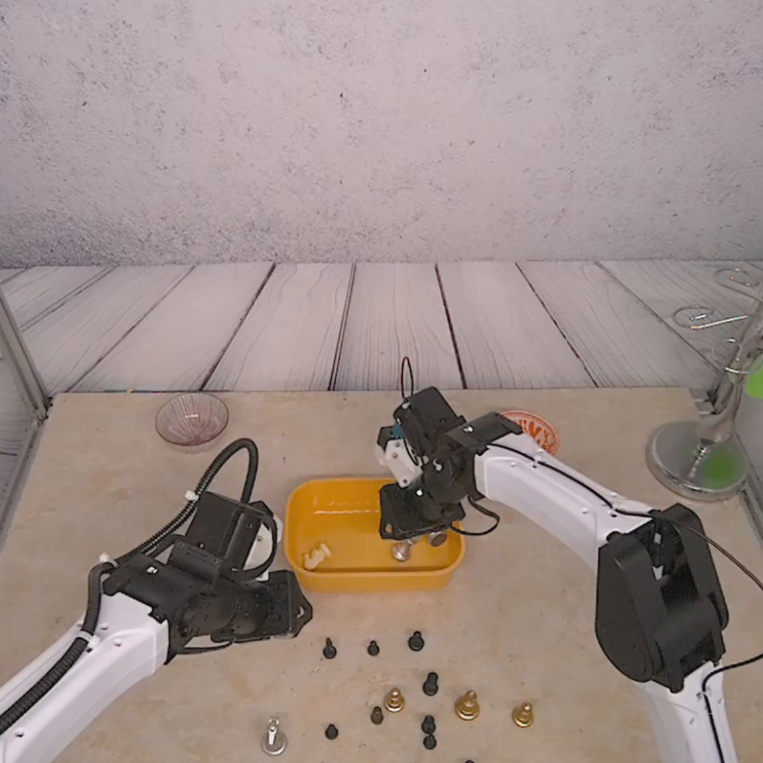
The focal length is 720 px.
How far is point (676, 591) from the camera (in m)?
0.604
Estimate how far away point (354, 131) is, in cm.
93.6
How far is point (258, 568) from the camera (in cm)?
71.0
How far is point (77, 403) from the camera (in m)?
1.251
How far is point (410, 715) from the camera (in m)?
0.880
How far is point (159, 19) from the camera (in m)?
0.832
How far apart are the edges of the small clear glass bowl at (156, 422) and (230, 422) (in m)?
0.118
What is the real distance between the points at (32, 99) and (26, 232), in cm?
19.7
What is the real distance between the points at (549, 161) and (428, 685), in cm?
69.9
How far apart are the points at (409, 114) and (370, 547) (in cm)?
57.4
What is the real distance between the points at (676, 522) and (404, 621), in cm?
45.7
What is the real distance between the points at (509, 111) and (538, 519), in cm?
55.0
